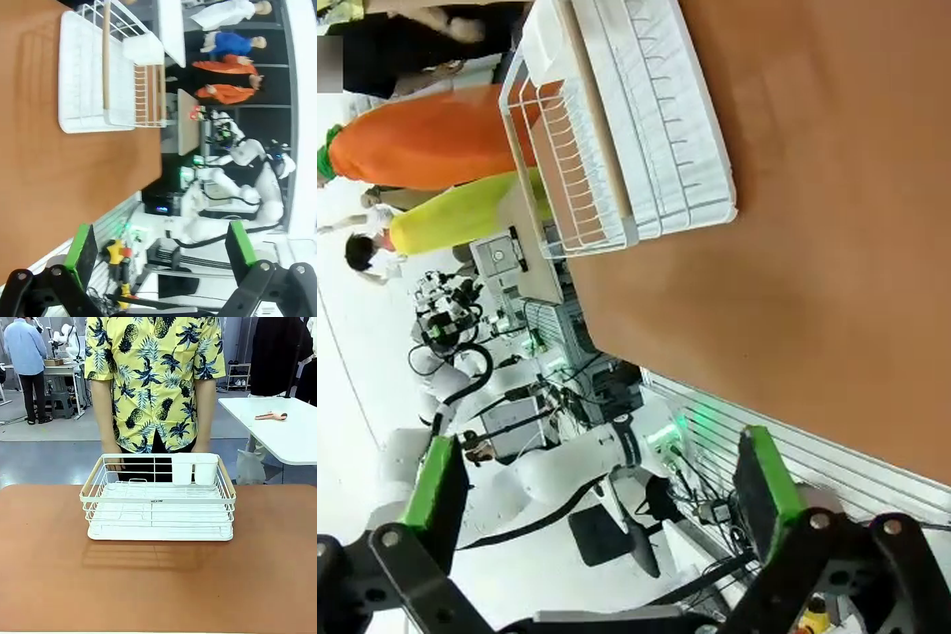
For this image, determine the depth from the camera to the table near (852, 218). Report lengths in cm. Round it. Approx. 40cm
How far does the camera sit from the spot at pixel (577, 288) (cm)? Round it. Approx. 132cm
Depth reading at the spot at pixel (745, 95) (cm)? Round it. Approx. 48cm
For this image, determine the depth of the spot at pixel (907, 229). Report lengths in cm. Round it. Approx. 35cm
